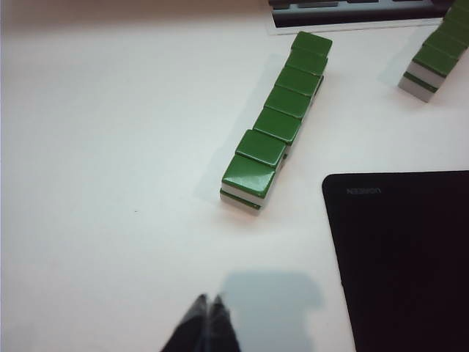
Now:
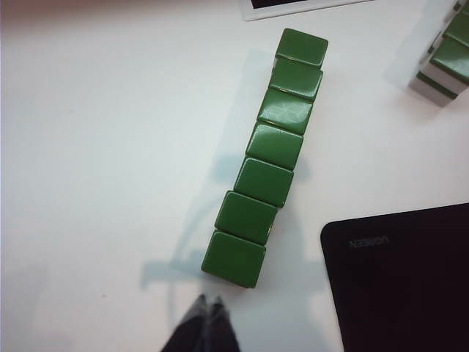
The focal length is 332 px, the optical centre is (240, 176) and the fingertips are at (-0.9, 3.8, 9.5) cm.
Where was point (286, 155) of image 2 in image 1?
[297, 107]
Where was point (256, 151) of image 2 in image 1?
[272, 102]
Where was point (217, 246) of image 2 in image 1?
[235, 165]
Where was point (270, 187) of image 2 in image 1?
[281, 128]
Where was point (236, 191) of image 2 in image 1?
[254, 130]
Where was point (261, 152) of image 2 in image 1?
[276, 104]
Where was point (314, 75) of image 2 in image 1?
[320, 61]
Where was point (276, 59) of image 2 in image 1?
[291, 50]
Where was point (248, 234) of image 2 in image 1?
[261, 158]
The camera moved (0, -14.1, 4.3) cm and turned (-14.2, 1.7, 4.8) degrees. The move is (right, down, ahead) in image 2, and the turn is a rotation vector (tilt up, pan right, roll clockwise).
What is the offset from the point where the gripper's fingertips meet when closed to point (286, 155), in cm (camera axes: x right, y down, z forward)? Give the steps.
Same point in image 1: (297, 107)
Lens distortion: small
Without the rotation = (297, 107) rotated by (14.2, -1.7, -4.8) degrees = (281, 10)
Disparity in y = 10 - 155 = -145 px
Pixels from centre = 10 - 176 = -166 px
Depth = (focal length * move down - pixels from centre * move ahead) / disparity = (332 * (-14.1) - (-166) * 4.3) / (-145) = (-4681.2 - (-713.8)) / (-145) = -3967.4 / (-145) = 27.4 cm
Right of the camera = (x - centre x) * depth / focal length = (286 - 240) * 27.4 / 332 = 3.8 cm
Down from the camera = (y - centre y) * depth / focal length = (155 - 176) * 27.4 / 332 = -1.7 cm
Offset = (right, down, depth) - fingertips = (3.8, -1.7, 27.4) - (-0.9, 3.8, 9.5) = (4.7, -5.5, 17.9) cm
Would closing now pinch that exact spot? no
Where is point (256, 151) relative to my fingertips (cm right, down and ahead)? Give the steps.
Same point in image 1: (272, 102)
Lens distortion: small
Without the rotation = (272, 102) rotated by (14.2, -1.7, -4.8) degrees = (254, 7)
Disparity in y = 7 - 151 = -144 px
Pixels from centre = 7 - 176 = -169 px
Depth = (focal length * move down - pixels from centre * move ahead) / disparity = (332 * (-14.1) - (-169) * 4.3) / (-144) = (-4681.2 - (-726.7)) / (-144) = -3954.5 / (-144) = 27.5 cm
Right of the camera = (x - centre x) * depth / focal length = (256 - 240) * 27.5 / 332 = 1.3 cm
Down from the camera = (y - centre y) * depth / focal length = (151 - 176) * 27.5 / 332 = -2.1 cm
Offset = (right, down, depth) - fingertips = (1.3, -2.1, 27.5) - (-0.9, 3.8, 9.5) = (2.2, -5.9, 18.0) cm
Would closing now pinch that exact spot? no
